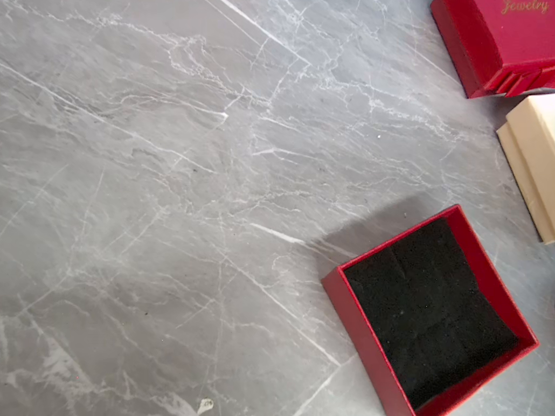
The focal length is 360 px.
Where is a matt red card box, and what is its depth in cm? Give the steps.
Location: (432, 320)
Edge pixels: (362, 360), (501, 280)
Span in pixels = √((501 - 362)² + (360 - 280)²) = 160 px
True span ≈ 9.1 cm
Distance = focal length × true span / span in pixels = 360 × 9.1 / 160 = 20.5 cm
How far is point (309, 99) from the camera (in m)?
0.24
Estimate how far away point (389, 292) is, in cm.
20.4
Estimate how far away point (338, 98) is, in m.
0.24
